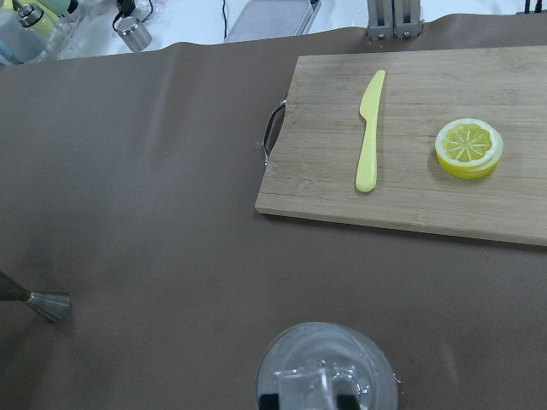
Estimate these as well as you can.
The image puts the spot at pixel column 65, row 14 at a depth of 1009 mm.
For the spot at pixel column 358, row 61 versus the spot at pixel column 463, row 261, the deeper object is the spot at pixel column 358, row 61.
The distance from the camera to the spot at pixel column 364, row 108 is 476 mm.
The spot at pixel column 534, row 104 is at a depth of 417 mm.
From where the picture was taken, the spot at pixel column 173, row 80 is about 640 mm away.
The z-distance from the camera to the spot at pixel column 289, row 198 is 459 mm.
